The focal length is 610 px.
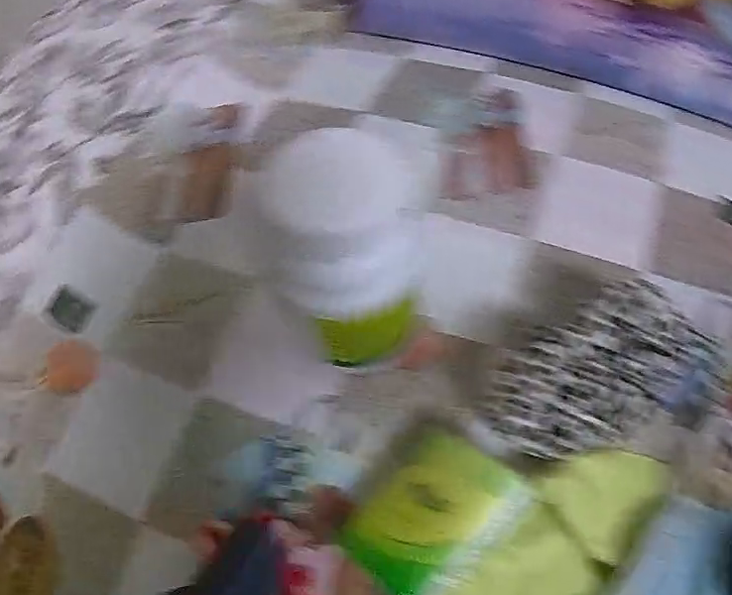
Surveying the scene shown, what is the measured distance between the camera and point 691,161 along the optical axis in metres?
0.333

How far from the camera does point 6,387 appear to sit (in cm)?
28.2

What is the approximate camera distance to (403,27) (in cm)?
41.5

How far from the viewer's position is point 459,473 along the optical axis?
21.8cm

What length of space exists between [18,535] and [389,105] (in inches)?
12.89

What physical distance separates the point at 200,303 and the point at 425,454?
0.147 meters

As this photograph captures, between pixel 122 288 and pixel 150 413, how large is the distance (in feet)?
0.251

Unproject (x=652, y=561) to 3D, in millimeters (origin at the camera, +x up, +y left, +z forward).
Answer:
(-105, -111, 206)

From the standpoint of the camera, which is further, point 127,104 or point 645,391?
point 127,104

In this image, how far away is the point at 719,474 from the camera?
231mm

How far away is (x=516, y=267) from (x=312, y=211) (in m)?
0.140

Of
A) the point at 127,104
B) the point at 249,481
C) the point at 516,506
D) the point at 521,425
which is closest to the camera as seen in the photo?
the point at 516,506

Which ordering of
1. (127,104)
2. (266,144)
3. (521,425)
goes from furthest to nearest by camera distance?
1. (127,104)
2. (266,144)
3. (521,425)

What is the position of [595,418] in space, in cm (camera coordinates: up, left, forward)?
(-4.9, -9.3, 23.2)

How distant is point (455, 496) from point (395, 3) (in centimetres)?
34.5

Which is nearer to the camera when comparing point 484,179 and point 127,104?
point 484,179

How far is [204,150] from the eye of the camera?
0.367 meters

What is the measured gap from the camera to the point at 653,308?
0.234 meters

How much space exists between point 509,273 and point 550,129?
0.379ft

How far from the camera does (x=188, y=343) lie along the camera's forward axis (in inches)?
11.80

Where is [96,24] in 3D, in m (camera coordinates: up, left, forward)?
(0.264, 0.271, 0.508)

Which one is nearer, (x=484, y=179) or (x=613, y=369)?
(x=613, y=369)

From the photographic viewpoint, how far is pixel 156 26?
1.584 ft
